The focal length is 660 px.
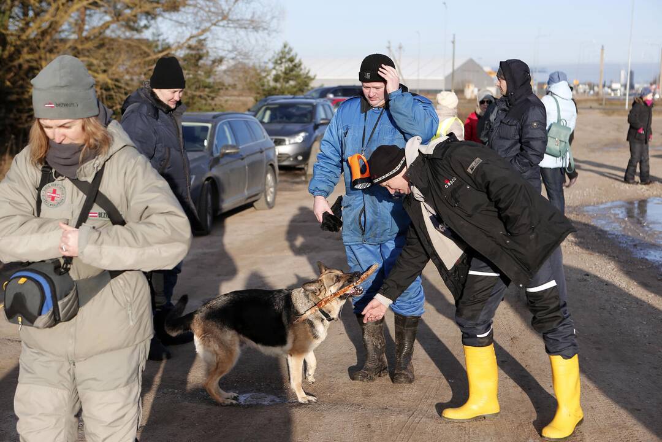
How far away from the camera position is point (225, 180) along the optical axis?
1078cm

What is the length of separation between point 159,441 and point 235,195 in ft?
24.4

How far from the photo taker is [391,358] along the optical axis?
17.9 ft

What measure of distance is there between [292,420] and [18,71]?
16093 mm

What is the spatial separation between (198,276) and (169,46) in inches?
544

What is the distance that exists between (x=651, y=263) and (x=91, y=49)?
15.6m

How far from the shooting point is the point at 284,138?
17016mm

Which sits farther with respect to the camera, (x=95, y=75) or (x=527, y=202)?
(x=95, y=75)

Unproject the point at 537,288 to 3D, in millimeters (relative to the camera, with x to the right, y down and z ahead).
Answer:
(1215, 394, 3906)

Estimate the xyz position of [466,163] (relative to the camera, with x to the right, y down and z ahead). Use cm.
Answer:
(76, -32, 371)

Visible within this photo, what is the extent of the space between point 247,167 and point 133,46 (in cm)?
928

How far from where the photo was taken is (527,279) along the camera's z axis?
12.3ft

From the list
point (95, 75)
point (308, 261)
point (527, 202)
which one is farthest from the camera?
point (95, 75)

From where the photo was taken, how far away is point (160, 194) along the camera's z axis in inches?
106

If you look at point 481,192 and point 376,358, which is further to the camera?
point 376,358

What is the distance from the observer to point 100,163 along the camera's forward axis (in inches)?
105

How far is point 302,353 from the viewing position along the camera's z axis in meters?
4.80

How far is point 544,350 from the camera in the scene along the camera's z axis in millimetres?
5445

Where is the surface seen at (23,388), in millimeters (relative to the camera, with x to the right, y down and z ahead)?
(-1257, 683, 2719)

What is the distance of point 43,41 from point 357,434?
656 inches

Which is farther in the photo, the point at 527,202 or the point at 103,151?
the point at 527,202

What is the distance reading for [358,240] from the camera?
4.91 metres

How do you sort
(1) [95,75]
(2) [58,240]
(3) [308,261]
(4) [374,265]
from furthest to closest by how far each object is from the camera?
(1) [95,75], (3) [308,261], (4) [374,265], (2) [58,240]
